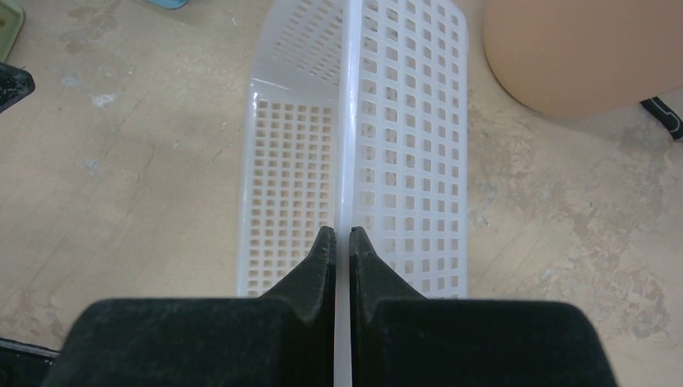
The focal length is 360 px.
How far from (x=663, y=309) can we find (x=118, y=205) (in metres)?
0.651

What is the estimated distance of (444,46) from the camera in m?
0.206

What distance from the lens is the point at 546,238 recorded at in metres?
0.427

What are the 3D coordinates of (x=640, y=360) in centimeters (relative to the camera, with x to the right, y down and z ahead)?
(36.7, 20.6, 42.9)

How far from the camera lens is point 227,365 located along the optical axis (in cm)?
3.1

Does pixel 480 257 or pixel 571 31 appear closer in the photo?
pixel 571 31

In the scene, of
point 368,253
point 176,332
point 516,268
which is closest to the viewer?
point 176,332

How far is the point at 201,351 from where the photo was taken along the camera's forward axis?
0.104 feet

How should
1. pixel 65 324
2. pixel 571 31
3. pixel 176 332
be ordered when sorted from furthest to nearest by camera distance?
pixel 65 324 > pixel 571 31 > pixel 176 332

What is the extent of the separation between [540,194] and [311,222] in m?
0.280

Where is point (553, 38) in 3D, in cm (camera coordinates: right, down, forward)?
(19.6, -14.3, 32.8)

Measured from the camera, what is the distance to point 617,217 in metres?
0.443

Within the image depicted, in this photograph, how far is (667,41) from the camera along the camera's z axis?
258mm

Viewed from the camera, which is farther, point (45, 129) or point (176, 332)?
point (45, 129)

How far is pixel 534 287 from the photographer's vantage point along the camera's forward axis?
1.374ft

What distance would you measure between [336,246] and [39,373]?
15.30 inches

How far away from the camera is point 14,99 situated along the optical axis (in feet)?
0.698

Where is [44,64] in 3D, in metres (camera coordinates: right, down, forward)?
(-0.304, -0.132, 0.371)

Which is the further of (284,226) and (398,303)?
(284,226)

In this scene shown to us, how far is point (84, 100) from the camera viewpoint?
1.222ft

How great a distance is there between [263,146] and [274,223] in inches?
3.25

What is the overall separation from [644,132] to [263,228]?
19.66 inches

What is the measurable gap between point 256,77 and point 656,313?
22.05 inches
